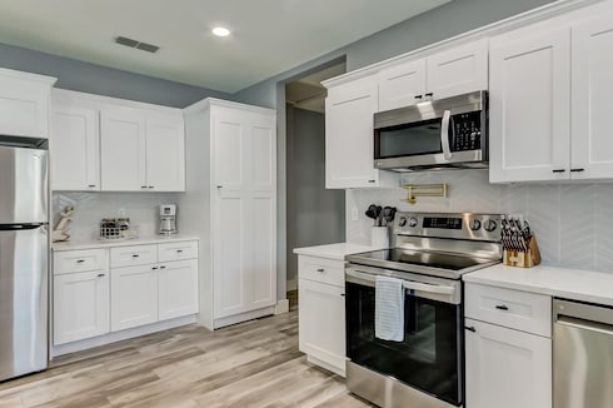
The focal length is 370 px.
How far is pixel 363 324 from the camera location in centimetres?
257

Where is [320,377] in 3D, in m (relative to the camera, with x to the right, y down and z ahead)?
(0.11, 1.33, 2.90)

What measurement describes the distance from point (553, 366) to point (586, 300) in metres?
0.35

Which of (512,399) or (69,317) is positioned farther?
(69,317)

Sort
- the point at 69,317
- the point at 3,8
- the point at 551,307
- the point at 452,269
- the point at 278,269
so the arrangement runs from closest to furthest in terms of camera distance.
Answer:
1. the point at 551,307
2. the point at 452,269
3. the point at 3,8
4. the point at 69,317
5. the point at 278,269

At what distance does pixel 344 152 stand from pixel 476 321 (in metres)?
1.64

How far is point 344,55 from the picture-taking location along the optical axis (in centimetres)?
367

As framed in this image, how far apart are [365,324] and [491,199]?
3.96 feet

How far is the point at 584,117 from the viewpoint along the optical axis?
1.91 m

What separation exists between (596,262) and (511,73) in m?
1.18

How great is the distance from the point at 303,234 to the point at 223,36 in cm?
329

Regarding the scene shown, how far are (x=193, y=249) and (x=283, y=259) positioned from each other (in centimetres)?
108

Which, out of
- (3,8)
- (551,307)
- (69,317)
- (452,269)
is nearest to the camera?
(551,307)

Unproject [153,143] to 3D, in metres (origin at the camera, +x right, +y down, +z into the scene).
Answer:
(-1.70, -0.67, 4.08)

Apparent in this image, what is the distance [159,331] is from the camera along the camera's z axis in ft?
12.9

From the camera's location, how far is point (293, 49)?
366 cm

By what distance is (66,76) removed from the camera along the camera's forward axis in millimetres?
3783

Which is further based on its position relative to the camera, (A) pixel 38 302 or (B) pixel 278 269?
(B) pixel 278 269

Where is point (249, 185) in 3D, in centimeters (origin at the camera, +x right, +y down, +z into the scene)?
(-64, -20, 415)

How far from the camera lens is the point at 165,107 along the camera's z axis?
4267 mm

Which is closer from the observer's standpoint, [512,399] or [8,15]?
[512,399]

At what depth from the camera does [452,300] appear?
2049 mm

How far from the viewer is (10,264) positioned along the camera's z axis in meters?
2.83
